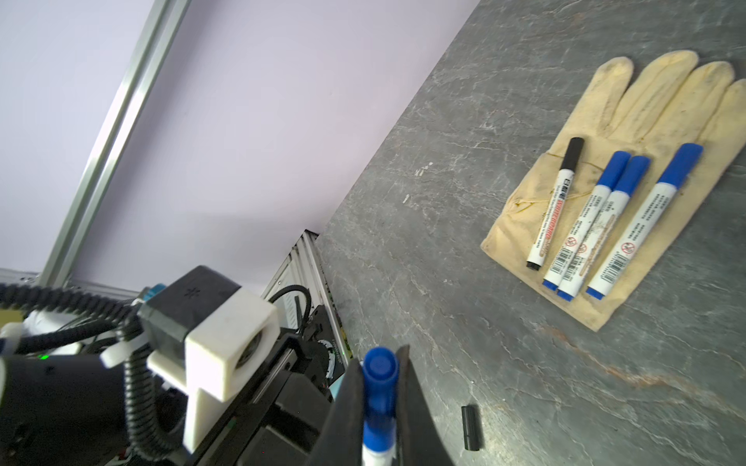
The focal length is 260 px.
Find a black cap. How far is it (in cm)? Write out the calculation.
Location: (573, 151)
Opposite edges: (567, 169), (578, 137)
Apparent size = sqrt((578 - 567)^2 + (169 - 137)^2) = 34 px
True size ≈ 3.4 cm
Depth = focal length * true size / apparent size = 260 * 3.4 / 34 = 26.0 cm
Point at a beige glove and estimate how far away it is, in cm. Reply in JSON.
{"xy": [680, 105], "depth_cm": 23.1}
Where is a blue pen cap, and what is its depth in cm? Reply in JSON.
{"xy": [615, 167], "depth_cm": 24.4}
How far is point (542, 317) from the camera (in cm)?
26.0
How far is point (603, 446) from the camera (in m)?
0.205
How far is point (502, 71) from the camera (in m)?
0.401
